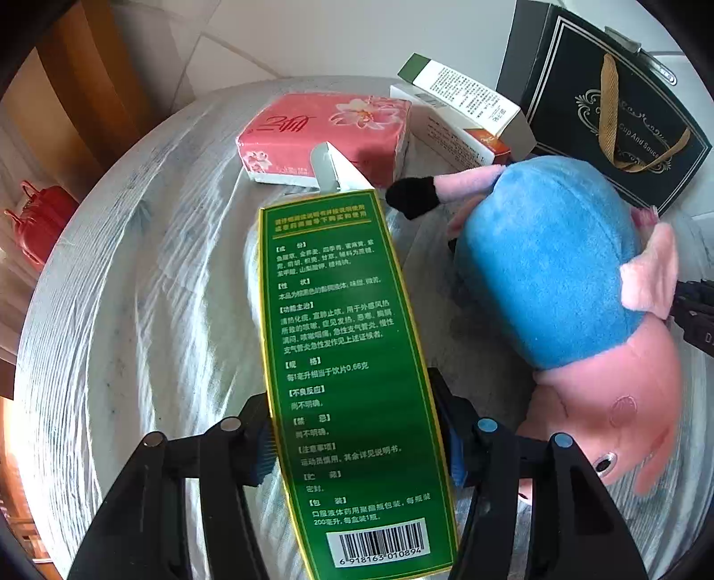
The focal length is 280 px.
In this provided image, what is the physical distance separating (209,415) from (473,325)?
0.528ft

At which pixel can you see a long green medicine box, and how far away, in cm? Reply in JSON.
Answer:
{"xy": [344, 357], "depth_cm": 8.8}

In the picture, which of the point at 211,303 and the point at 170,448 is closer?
the point at 170,448

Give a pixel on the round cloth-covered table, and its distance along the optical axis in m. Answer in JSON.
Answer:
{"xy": [134, 290], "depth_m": 0.167}

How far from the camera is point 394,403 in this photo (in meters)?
0.08

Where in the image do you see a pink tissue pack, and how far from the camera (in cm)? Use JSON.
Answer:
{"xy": [326, 134], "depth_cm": 15.1}

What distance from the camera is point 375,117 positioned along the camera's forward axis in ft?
0.52

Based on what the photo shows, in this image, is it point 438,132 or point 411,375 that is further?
point 438,132

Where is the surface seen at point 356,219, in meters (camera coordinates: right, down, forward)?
(0.000, -0.033, 0.110)

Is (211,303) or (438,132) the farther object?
(438,132)

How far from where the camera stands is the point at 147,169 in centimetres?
23.4

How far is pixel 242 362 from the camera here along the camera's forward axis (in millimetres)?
144

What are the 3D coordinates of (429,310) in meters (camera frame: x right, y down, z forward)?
(0.042, 0.005, 0.152)

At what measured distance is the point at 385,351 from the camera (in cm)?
8.9

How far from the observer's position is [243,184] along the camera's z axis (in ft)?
0.65

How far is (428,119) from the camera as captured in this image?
7.71 inches

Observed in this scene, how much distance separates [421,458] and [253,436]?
0.05 metres

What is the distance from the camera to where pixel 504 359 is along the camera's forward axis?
138mm

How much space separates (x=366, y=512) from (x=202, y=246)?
19.2 centimetres

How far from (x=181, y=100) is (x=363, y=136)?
0.48 meters
